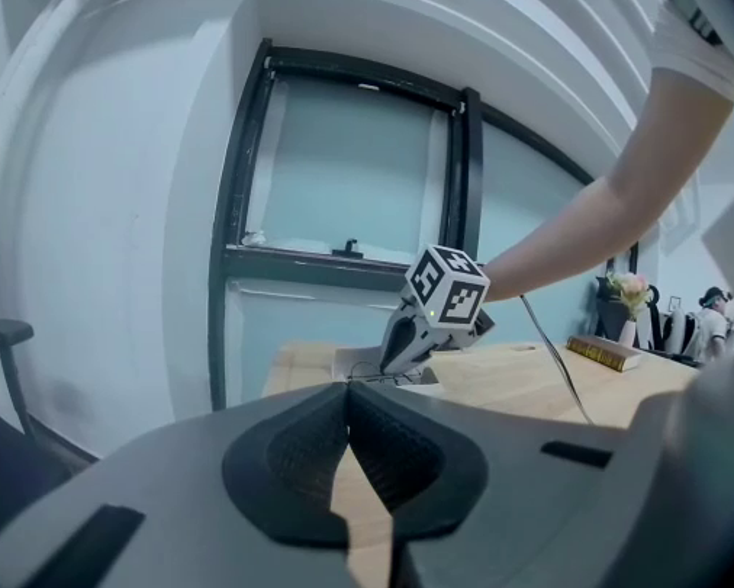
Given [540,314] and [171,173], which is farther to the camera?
[540,314]

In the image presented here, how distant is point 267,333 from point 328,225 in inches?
18.31

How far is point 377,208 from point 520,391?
734 millimetres

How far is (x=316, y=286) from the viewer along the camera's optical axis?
768 mm

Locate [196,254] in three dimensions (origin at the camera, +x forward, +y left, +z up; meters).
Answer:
(0.500, 0.471, 0.106)

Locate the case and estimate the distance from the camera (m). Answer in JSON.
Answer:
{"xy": [398, 376], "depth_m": 0.328}

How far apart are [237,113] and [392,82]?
0.602 meters

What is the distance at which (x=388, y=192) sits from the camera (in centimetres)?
81.5

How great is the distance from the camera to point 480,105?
29.58 inches

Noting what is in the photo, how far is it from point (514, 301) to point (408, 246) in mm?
682

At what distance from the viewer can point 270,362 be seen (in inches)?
31.04

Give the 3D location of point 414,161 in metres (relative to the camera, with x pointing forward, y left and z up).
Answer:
(0.820, -0.204, 0.547)

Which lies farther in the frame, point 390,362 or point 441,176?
point 441,176

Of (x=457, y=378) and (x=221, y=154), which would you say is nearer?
(x=457, y=378)

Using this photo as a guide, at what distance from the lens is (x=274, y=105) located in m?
0.632

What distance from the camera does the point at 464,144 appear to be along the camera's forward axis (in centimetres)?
77.6

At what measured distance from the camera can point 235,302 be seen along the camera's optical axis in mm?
710

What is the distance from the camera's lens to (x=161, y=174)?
313 mm
